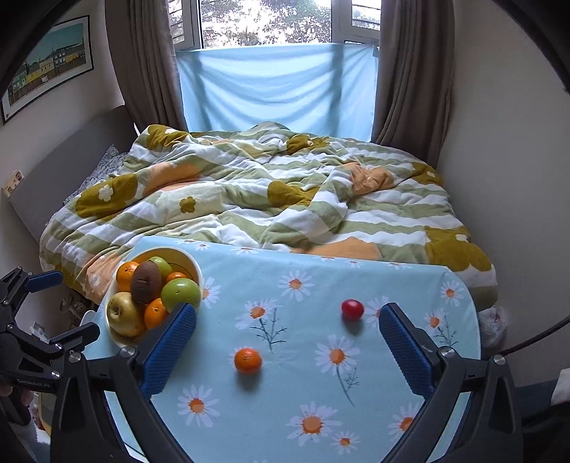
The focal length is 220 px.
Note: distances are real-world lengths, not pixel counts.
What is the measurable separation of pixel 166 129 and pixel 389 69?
1.250m

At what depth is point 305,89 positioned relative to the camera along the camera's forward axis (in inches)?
44.54

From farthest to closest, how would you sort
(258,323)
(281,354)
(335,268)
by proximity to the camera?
(335,268) → (258,323) → (281,354)

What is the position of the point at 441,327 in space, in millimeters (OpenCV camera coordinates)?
(257, 139, 272)

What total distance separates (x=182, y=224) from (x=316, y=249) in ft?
1.557

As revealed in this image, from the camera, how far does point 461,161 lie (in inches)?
30.89

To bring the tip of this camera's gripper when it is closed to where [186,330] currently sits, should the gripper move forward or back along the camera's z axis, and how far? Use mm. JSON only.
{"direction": "back", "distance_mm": 32}

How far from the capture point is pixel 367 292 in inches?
12.94

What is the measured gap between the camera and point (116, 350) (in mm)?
254

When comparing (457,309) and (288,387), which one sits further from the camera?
(457,309)

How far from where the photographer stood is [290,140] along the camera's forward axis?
3.379ft

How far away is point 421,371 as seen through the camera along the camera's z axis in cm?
6.1

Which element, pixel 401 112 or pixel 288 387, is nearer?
pixel 288 387

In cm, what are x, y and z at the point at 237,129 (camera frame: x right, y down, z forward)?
(-34.3, -80.6, 138.1)

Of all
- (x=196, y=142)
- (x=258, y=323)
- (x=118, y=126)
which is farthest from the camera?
(x=118, y=126)

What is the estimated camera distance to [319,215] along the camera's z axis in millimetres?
611

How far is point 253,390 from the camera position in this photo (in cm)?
23.7

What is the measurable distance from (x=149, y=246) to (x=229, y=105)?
1284 mm

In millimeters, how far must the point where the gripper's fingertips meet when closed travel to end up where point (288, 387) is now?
187

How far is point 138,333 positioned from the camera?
10.22 inches

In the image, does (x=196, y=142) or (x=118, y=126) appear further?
(x=118, y=126)

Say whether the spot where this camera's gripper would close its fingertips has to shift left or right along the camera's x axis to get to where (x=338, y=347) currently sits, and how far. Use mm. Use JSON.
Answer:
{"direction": "right", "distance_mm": 72}

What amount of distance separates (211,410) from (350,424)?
181 millimetres

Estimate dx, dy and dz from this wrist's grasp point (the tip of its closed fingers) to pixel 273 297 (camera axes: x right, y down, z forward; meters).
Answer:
(-0.020, 0.047, 0.201)

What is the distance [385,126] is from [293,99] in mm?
608

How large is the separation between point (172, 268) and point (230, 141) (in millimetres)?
828

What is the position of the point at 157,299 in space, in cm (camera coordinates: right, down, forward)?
(-18.7, 8.2, 27.4)
